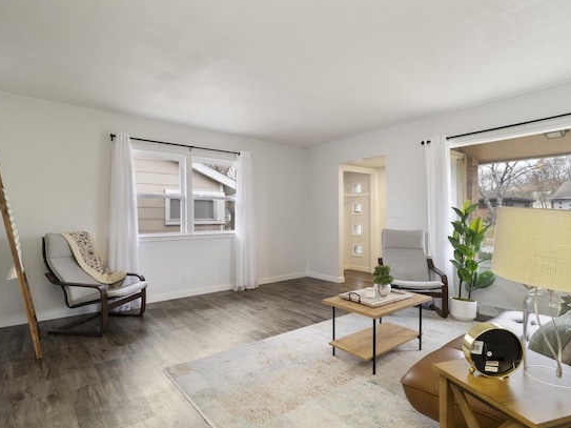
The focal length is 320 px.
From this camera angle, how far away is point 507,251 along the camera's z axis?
1.17 m

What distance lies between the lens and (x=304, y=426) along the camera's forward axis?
1.83 metres

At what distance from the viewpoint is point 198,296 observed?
480 centimetres

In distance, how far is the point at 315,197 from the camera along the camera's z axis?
622cm

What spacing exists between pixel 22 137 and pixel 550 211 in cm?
464

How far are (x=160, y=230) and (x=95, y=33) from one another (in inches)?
113

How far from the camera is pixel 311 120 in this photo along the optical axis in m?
4.52

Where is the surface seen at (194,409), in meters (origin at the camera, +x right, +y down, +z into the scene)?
(-0.58, 1.23, 2.00)

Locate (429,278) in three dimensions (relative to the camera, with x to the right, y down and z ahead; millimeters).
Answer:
(1866, 833, 4168)

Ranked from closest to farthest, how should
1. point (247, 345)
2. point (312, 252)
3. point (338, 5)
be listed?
point (338, 5)
point (247, 345)
point (312, 252)

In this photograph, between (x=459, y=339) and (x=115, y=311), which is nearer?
(x=459, y=339)

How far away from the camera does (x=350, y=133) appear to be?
5.27m

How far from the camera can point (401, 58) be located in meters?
2.76

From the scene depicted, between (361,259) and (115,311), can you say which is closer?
(115,311)

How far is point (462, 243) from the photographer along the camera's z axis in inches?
161

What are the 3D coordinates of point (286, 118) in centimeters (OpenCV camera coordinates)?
(1, -132, 440)

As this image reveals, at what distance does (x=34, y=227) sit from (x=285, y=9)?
3578 mm

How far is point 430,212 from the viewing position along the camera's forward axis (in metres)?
4.30

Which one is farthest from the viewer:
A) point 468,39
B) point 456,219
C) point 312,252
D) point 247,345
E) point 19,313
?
point 312,252

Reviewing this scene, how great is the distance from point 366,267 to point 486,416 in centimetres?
561

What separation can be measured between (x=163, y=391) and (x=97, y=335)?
143cm

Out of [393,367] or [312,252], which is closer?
[393,367]

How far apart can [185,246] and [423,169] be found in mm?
3627
